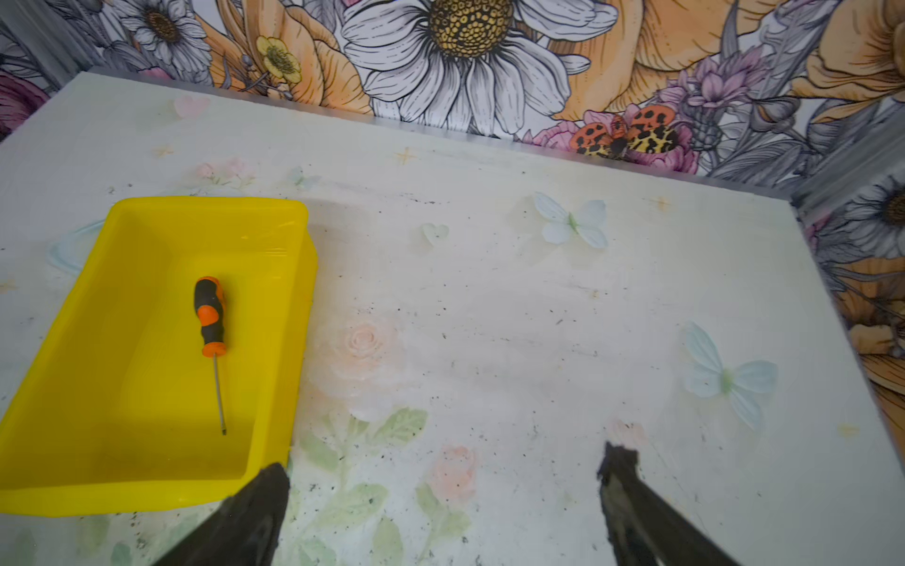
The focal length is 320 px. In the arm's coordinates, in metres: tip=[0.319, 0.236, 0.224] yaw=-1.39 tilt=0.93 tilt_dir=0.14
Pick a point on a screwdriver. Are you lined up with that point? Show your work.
Screwdriver: pixel (209, 291)
Spot straight below the gripper: (429, 469)
Offset right in the picture ≈ -0.225 m
Offset up in the picture ≈ 0.153 m
Picture right, in the arm's axes = (cos(yaw), sin(yaw)) = (cos(-1.39), sin(-1.39)) = (0.180, -0.984)
Picture up, in the arm's axes = (-sin(yaw), cos(yaw)) = (0.984, 0.180)
Move = offset right × picture right + offset up × picture up = -0.225 × (0.180, -0.984) + 0.153 × (0.984, 0.180) = (0.110, 0.249) m
Target = tip + move = (0.319, 0.236) + (0.110, 0.249) = (0.429, 0.485) m
Distance to move = √(0.110² + 0.249²) = 0.272 m
Lined up (within 0.02 m)? 0.272 ≥ 0.02, so no
